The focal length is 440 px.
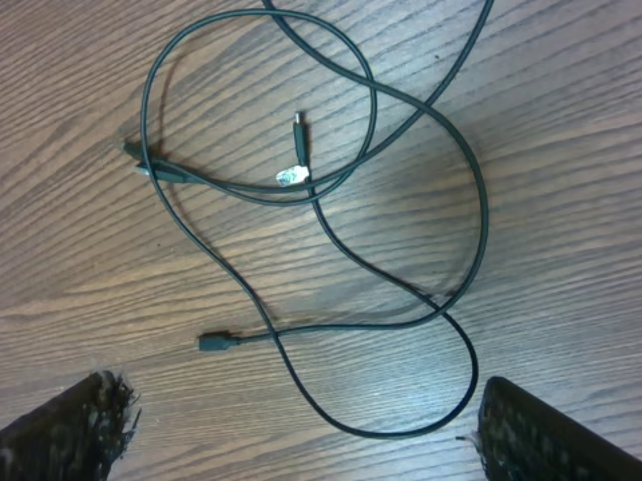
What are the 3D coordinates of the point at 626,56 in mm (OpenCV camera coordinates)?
(158, -95, 226)

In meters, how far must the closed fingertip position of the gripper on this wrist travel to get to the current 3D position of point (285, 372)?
0.245

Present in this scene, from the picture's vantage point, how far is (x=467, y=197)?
0.864 feet

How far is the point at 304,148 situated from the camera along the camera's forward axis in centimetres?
27.1

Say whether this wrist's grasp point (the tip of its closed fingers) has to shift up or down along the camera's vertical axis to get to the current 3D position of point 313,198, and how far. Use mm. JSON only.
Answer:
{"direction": "up", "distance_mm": 62}

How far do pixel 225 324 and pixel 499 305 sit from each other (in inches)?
7.64

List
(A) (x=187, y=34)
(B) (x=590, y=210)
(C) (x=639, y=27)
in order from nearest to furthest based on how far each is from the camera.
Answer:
(C) (x=639, y=27) → (B) (x=590, y=210) → (A) (x=187, y=34)

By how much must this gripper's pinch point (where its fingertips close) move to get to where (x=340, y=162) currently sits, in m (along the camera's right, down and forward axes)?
(0.015, -0.084, 0.179)

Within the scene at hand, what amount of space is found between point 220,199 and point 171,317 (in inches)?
4.23

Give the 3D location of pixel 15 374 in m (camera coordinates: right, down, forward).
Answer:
(-0.288, 0.127, 0.398)

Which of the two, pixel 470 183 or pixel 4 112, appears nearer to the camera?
pixel 470 183

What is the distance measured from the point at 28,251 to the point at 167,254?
0.430 ft

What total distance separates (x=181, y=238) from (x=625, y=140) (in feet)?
0.929

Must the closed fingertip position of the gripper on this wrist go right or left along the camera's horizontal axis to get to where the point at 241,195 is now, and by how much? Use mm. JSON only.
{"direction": "left", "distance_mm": 51}

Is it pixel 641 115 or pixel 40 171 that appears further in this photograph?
pixel 40 171

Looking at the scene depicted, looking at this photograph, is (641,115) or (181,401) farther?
(181,401)

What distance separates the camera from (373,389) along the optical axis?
1.039 ft

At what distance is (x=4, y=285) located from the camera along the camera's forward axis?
1.208ft

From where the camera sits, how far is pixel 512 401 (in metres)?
0.086

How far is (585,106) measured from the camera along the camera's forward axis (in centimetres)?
23.6

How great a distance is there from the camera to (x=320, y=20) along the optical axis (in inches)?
9.87

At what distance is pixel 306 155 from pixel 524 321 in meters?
0.174

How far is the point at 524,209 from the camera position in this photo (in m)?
0.258

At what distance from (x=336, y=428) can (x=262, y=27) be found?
0.287 m

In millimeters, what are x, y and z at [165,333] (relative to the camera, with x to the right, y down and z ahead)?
(-125, 74, 344)

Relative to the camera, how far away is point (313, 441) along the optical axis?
0.343m

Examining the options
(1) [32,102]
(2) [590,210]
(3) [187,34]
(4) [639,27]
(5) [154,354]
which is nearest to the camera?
(4) [639,27]
